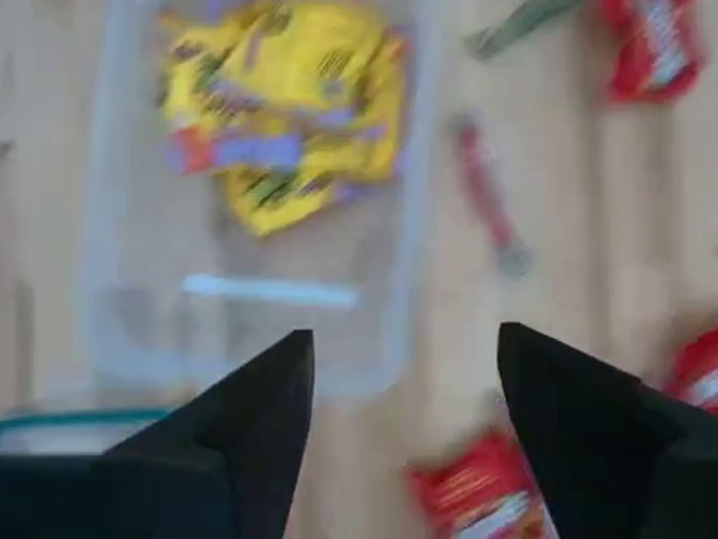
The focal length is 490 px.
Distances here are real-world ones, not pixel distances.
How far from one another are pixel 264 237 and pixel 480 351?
163 mm

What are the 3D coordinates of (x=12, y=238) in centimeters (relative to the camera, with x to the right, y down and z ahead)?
(-23.8, -2.1, 33.2)

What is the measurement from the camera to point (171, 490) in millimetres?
43

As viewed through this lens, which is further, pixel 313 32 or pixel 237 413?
pixel 313 32

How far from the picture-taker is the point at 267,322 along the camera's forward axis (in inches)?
12.81

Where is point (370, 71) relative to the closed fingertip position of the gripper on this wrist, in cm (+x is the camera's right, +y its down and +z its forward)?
(-0.5, -13.0, 16.2)

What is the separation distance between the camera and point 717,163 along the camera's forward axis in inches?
12.29

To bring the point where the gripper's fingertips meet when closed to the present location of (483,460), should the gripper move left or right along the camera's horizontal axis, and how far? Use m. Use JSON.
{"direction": "right", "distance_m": 0.070}

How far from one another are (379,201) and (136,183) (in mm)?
165

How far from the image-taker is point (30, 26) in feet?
1.087

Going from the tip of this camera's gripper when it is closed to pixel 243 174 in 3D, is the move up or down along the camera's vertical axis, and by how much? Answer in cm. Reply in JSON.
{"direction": "up", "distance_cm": 7.7}

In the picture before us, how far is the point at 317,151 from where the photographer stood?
278 millimetres

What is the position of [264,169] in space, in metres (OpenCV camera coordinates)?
(-0.056, -0.059, 0.287)

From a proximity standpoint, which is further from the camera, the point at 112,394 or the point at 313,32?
the point at 112,394

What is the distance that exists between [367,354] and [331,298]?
4.4 cm

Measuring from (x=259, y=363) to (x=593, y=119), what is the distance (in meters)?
0.310

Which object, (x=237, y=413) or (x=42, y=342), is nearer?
(x=237, y=413)

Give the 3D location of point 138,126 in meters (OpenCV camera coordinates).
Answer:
(-0.150, -0.097, 0.330)

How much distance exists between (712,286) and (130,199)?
391 mm

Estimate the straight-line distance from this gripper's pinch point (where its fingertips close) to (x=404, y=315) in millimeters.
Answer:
214

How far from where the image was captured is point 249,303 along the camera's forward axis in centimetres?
32.6

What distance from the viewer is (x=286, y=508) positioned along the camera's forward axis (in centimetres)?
8.3

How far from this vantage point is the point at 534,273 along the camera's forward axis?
0.318 meters

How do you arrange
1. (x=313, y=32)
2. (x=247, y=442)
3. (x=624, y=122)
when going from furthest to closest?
(x=624, y=122) → (x=313, y=32) → (x=247, y=442)

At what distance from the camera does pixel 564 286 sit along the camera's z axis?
1.039ft

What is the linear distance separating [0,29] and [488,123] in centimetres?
33.8

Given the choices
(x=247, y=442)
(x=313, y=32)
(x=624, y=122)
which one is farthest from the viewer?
(x=624, y=122)
